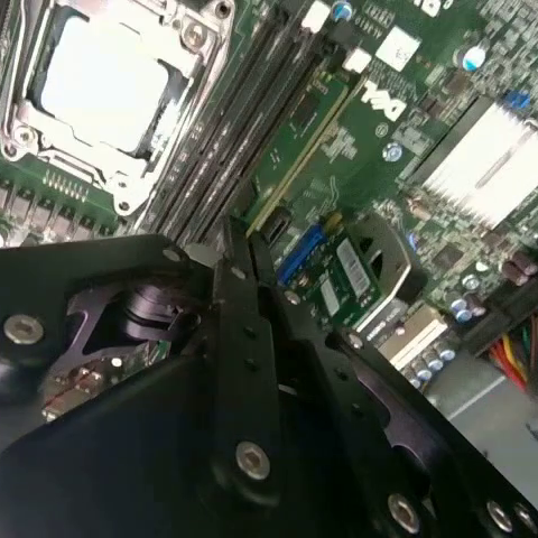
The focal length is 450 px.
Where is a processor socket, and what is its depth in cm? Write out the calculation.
Position in the image: (116, 81)
Edges: (32, 36), (193, 116)
Span in the image = sqrt((193 - 32)^2 + (116 - 36)^2) = 180 px
Actual span ≈ 6.9 cm
Depth = focal length * actual span / span in the image = 450 * 6.9 / 180 = 17.2 cm
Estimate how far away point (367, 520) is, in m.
0.062
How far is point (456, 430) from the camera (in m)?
0.100
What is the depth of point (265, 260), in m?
0.147
